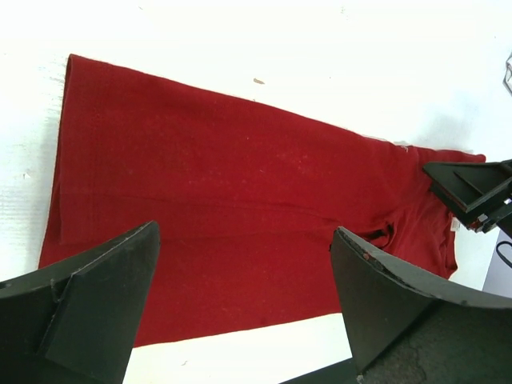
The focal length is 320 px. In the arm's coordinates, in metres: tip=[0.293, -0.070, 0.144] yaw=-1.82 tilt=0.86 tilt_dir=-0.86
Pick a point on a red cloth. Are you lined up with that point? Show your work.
Red cloth: at (224, 176)
Going straight down, the gripper lands at: (161, 188)
Error right in the image ≈ 0.056 m
Error up in the image ≈ 0.005 m
Image right, in the arm's axes = (cos(yaw), sin(yaw)) = (cos(-1.82), sin(-1.82)) = (-0.247, -0.969)
Image up, in the arm's axes = (-sin(yaw), cos(yaw)) = (0.969, -0.247)
Move = error right × image right + error up × image up = 0.056 × (-0.247, -0.969) + 0.005 × (0.969, -0.247) = (-0.009, -0.055) m
Goal = tip + move = (0.293, -0.070) + (-0.009, -0.055) = (0.284, -0.125) m
Length of the move = √((-0.009)² + (-0.055)²) = 0.056 m
Lined up (within 0.02 m)? 0.056 ≥ 0.02, so no
